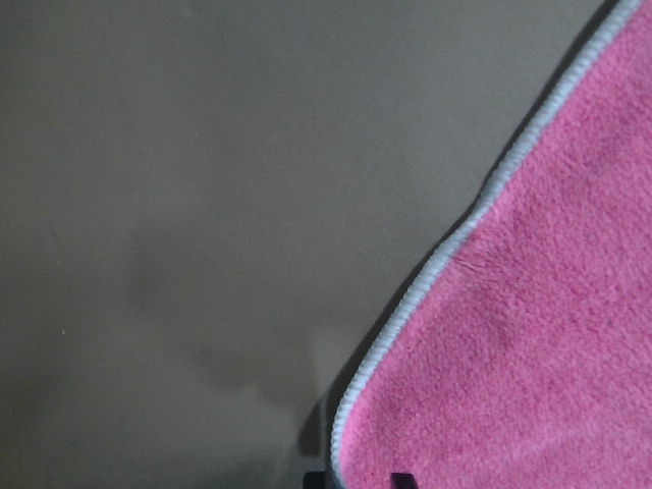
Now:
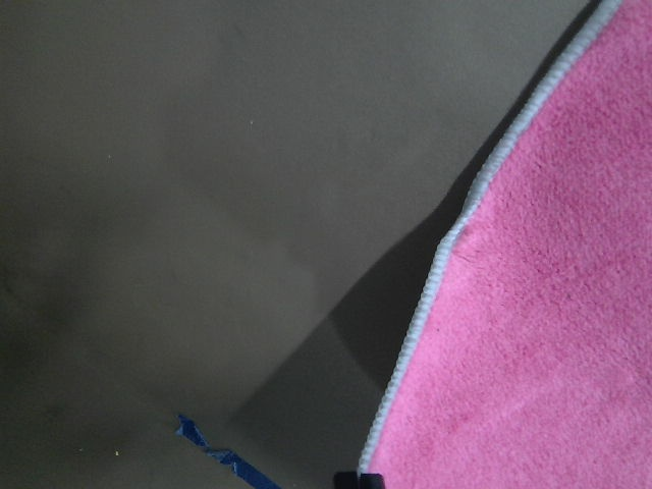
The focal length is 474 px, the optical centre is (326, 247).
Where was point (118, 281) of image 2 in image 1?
out of view
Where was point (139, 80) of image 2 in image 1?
out of view
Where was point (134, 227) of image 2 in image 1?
out of view
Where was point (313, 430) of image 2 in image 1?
out of view
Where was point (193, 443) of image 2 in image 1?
out of view
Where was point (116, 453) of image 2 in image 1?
out of view
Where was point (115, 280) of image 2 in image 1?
out of view
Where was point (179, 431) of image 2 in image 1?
out of view
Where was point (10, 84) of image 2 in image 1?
out of view
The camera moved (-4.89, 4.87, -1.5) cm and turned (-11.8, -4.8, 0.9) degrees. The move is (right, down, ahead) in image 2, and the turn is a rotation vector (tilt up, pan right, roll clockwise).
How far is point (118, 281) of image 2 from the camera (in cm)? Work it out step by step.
Match in image 1: out of view, so can't triangulate
Estimated depth ≈ 22.6 cm
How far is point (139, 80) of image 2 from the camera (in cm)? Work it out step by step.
Match in image 1: out of view, so can't triangulate
Estimated depth ≈ 20.2 cm
